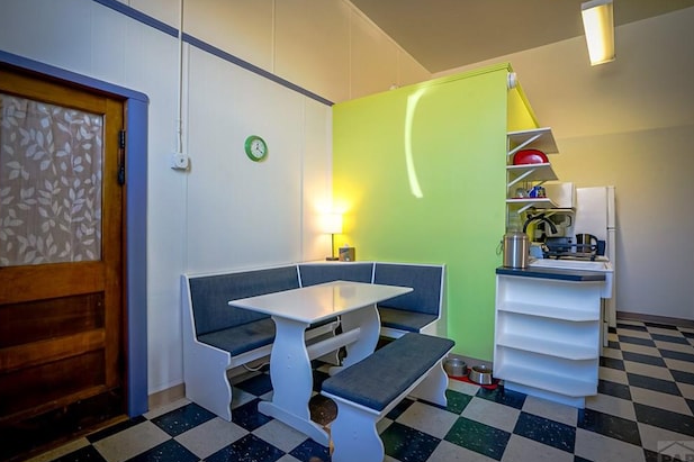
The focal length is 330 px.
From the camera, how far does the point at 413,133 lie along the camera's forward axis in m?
3.41

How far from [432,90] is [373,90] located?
5.22 feet

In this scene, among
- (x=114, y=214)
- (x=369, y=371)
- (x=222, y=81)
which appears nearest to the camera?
(x=369, y=371)

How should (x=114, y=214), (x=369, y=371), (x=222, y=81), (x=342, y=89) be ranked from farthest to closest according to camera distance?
(x=342, y=89), (x=222, y=81), (x=114, y=214), (x=369, y=371)

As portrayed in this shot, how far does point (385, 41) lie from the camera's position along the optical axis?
481 centimetres

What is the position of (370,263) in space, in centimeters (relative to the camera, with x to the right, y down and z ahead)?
(25, 35, 355)

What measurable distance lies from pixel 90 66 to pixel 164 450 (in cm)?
235

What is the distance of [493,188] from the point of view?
116 inches

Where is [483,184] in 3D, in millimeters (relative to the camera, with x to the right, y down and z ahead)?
(1227, -417, 3012)

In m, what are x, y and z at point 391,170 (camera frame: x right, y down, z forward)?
(0.48, -0.65, 3.57)

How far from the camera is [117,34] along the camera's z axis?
214cm

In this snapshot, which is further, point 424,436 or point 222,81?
point 222,81

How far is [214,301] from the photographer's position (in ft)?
8.47

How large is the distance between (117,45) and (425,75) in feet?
16.1

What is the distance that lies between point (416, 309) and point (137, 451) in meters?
2.37

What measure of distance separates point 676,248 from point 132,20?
6.43 m

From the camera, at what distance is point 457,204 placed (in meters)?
3.17

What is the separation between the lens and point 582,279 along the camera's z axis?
2.34m

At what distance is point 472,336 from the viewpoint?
3.09 metres

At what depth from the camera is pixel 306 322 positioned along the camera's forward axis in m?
1.77

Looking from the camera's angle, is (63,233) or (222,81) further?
(222,81)

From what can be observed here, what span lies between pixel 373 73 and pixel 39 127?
3847 millimetres

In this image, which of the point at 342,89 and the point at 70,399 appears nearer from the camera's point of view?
the point at 70,399
